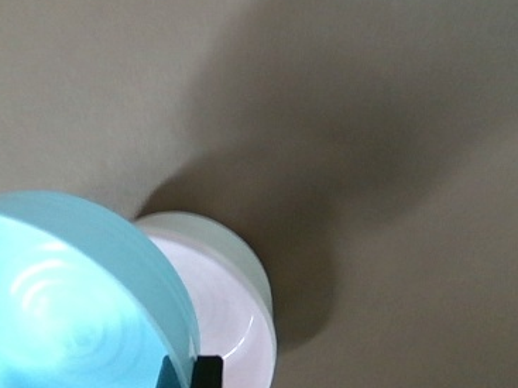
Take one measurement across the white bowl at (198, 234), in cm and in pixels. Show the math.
Actual size ≈ 9.4 cm
Opposite edges: (182, 211), (269, 387)
Apparent size = √((269 − 182)² + (387 − 211)²) = 196 px
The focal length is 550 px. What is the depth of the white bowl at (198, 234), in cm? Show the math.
Distance from the camera = focal length × actual size ÷ apparent size = 550 × 9.4 ÷ 196 = 26.4 cm
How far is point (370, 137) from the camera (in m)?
0.257
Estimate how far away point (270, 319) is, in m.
0.247
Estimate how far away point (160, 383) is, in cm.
14.4
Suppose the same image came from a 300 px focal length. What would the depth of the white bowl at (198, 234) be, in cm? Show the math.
Distance from the camera = focal length × actual size ÷ apparent size = 300 × 9.4 ÷ 196 = 14.4 cm
